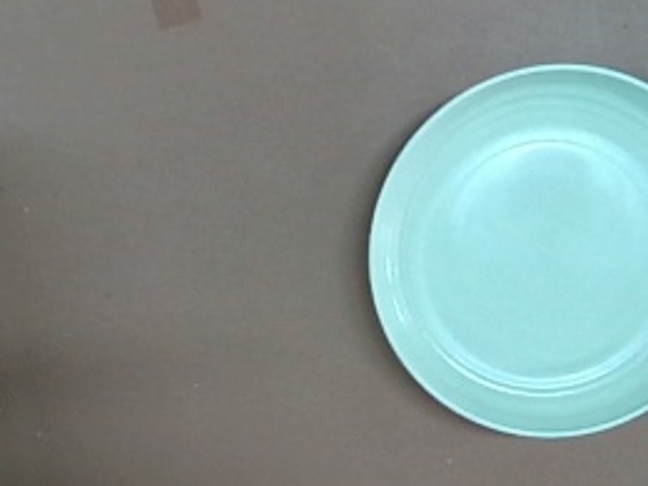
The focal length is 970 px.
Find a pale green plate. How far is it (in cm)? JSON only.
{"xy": [557, 225], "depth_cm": 52.8}
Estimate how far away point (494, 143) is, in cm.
52.0
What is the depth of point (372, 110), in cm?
52.8
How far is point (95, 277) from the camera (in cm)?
54.5
